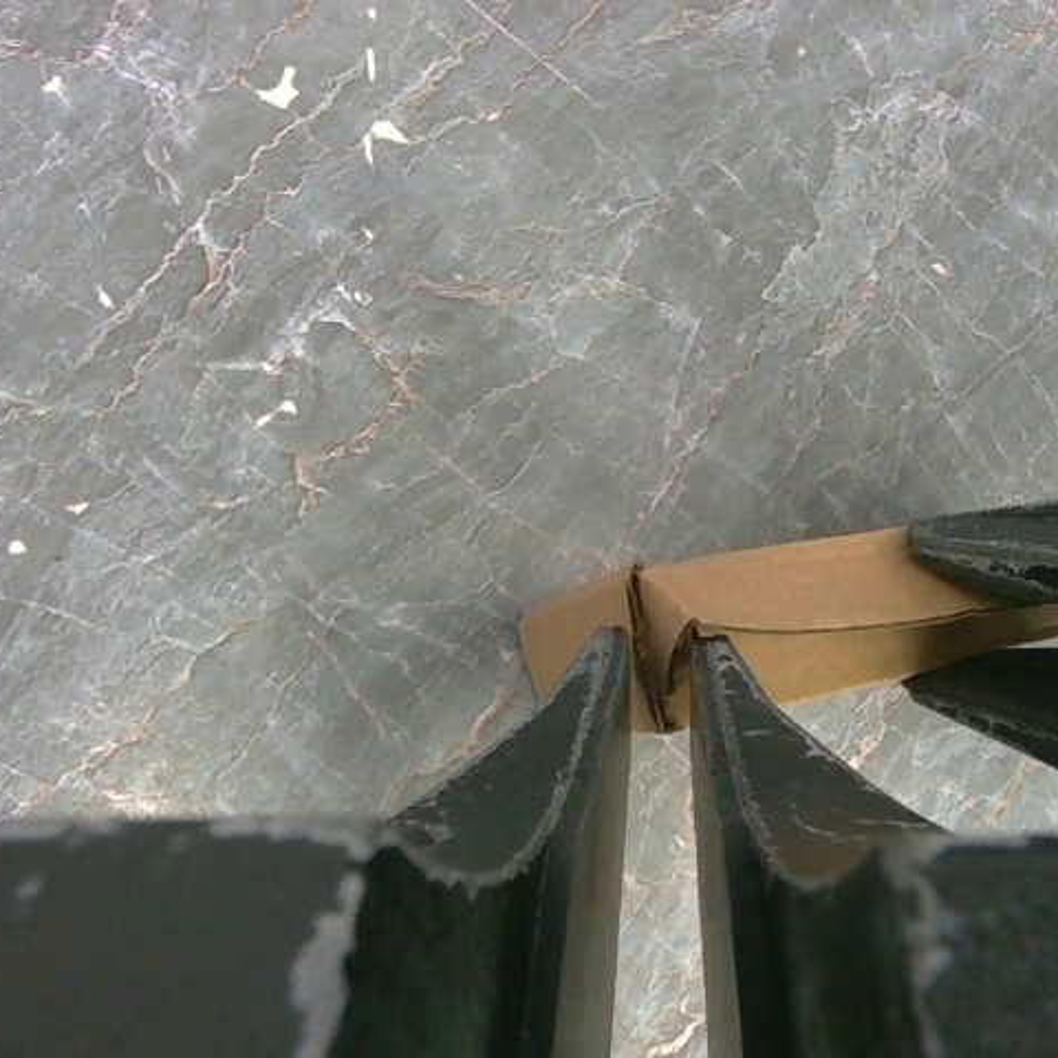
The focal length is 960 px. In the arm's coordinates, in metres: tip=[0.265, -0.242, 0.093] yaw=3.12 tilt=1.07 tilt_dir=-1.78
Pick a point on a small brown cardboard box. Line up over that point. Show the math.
Small brown cardboard box: pixel (838, 618)
Where the gripper would land: (544, 662)
Gap right in the image ≈ 0.026 m
Gap up in the image ≈ 0.005 m
Image right, in the arm's axes = (cos(yaw), sin(yaw)) = (cos(3.12), sin(3.12)) = (-1.000, 0.022)
Image up, in the arm's axes = (-sin(yaw), cos(yaw)) = (-0.022, -1.000)
Move = gap right × image right + gap up × image up = 0.026 × (-1.000, 0.022) + 0.005 × (-0.022, -1.000) = (-0.026, -0.004) m
Target = tip + move = (0.265, -0.242) + (-0.026, -0.004) = (0.239, -0.246) m
Distance to move = √((-0.026)² + (-0.004)²) = 0.026 m
Lined up to begin with (within 0.02 m)? 0.026 ≥ 0.02, so no
